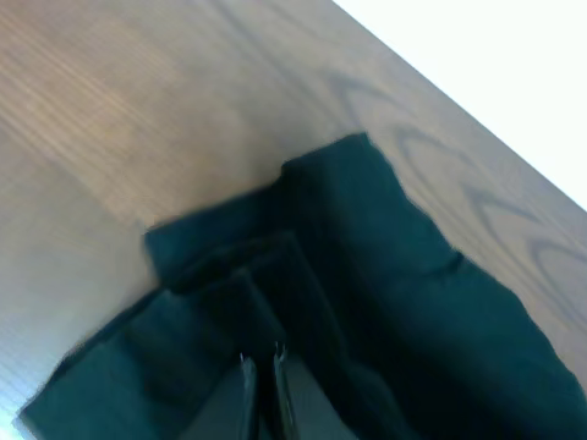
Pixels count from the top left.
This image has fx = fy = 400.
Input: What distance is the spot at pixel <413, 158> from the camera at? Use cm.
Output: 43.7 centimetres.
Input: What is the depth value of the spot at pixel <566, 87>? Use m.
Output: 0.420 metres.
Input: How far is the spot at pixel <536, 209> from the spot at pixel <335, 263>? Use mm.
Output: 291 millimetres.
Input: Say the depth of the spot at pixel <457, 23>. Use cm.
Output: 42.2 centimetres.
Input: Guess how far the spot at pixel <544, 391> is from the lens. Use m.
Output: 0.407 metres.
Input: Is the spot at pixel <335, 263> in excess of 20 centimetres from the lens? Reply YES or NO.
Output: YES.
